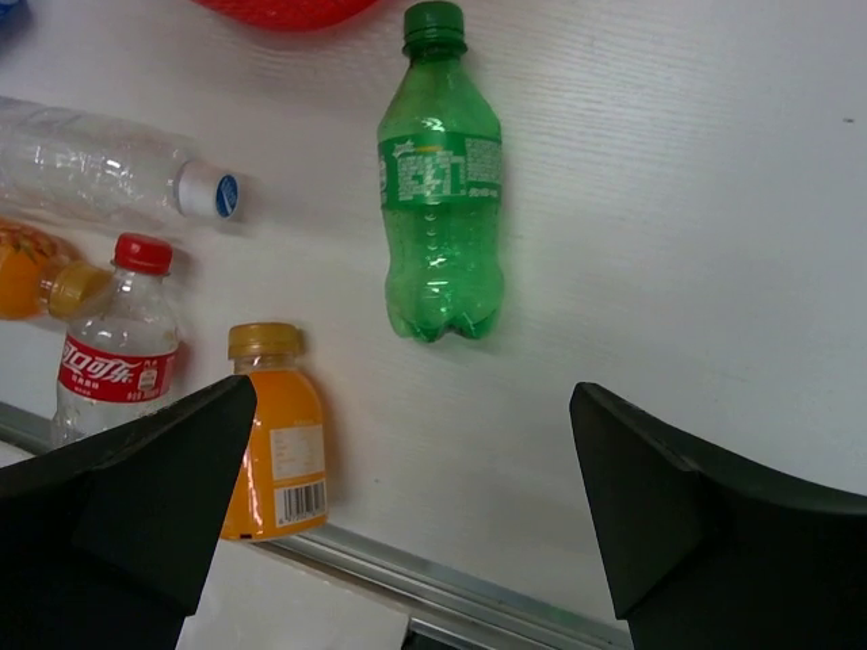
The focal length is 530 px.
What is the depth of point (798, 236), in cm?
26.1
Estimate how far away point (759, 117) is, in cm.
25.8
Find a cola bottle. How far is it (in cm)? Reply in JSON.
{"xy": [115, 358], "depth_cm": 30.6}
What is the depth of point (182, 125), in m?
0.33
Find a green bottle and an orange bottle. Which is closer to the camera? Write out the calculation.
Green bottle: at (440, 203), depth ≈ 24.2 cm
Orange bottle: at (274, 448), depth ≈ 28.0 cm
Compare the depths: 24.2 < 28.0
Answer: green bottle
